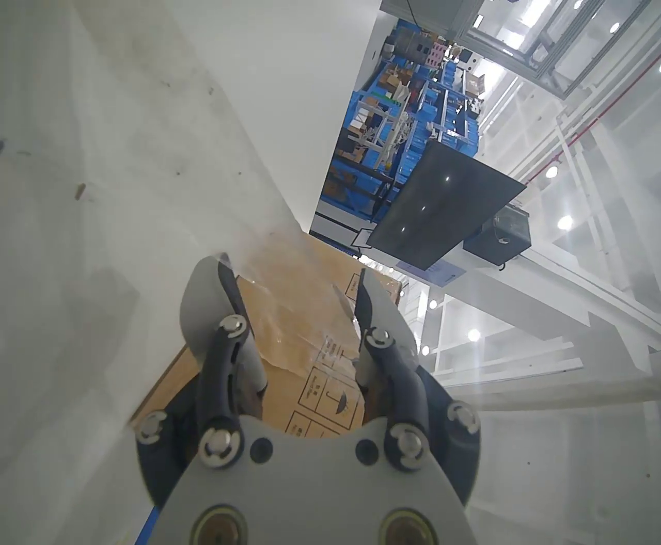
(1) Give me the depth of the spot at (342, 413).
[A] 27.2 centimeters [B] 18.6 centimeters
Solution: B
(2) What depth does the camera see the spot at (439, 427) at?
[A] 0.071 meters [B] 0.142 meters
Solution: A
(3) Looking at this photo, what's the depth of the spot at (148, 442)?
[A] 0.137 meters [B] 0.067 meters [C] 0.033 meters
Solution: B
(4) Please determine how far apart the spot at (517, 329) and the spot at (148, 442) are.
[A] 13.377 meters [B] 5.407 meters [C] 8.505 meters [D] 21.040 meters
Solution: B
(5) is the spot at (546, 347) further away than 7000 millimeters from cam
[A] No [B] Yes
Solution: A
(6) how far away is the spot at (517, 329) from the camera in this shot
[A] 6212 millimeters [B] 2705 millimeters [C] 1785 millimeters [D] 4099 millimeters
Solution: D
